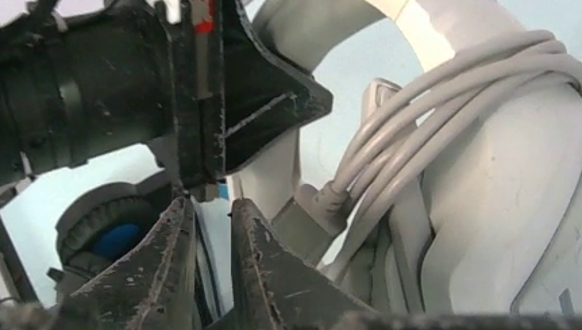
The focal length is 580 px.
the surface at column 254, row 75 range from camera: 25 cm
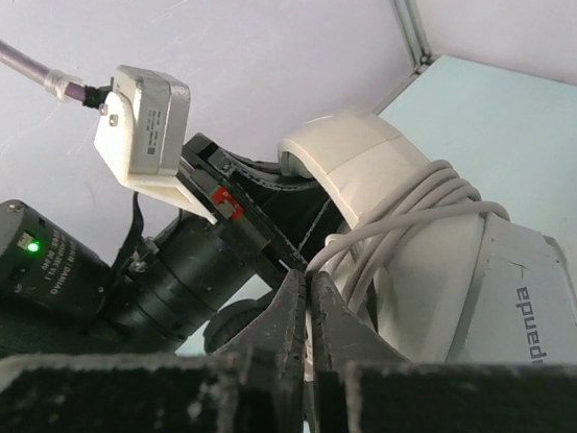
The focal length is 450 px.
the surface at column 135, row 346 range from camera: 24 cm
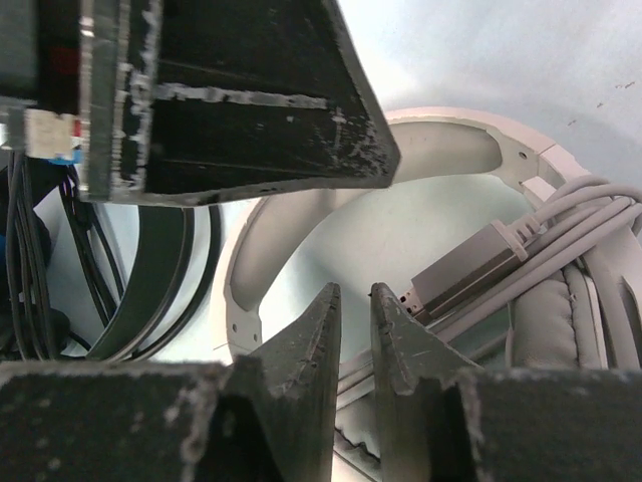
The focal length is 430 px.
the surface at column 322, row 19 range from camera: 10 cm
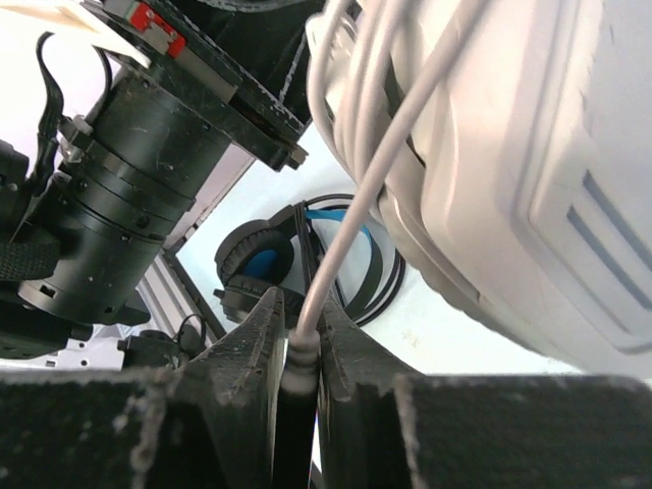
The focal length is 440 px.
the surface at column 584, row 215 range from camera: 8 cm
